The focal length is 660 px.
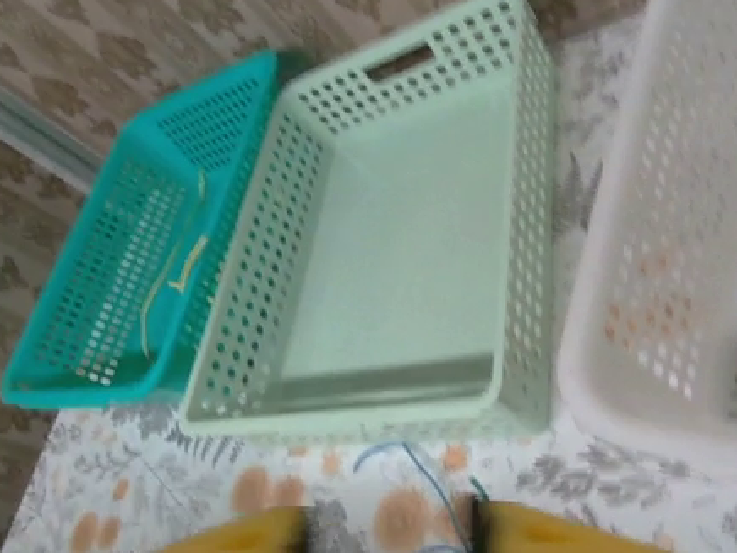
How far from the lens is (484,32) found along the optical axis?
1.716 feet

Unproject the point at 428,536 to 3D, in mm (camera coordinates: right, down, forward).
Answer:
(37, 160, 403)

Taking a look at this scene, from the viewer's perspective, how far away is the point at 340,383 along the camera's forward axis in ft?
1.663

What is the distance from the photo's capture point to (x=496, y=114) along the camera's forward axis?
21.54 inches

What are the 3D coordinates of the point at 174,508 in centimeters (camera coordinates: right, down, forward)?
(-16.3, 19.6, 55.9)

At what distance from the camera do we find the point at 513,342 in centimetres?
35.3

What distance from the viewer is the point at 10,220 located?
836mm

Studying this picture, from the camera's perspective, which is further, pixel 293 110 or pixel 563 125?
pixel 293 110

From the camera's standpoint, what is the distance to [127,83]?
2.510 ft

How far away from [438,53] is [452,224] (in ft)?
0.483

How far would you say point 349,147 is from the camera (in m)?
0.650

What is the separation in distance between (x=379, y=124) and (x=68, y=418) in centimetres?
47.3

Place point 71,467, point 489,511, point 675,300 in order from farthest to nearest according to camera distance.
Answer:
point 71,467, point 675,300, point 489,511

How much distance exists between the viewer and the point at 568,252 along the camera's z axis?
44.1 cm

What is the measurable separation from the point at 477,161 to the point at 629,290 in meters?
0.248

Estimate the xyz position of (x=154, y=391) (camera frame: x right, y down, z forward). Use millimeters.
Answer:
(-157, 84, 487)

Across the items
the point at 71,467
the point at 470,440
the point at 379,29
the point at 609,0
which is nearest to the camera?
the point at 470,440

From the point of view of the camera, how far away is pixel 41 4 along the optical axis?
2.237ft

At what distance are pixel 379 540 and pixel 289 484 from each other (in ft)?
0.320

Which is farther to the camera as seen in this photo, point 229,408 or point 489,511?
point 229,408

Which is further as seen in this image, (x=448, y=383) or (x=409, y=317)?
(x=409, y=317)

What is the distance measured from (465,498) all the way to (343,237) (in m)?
0.267

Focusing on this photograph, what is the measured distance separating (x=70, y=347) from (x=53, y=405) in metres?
0.131
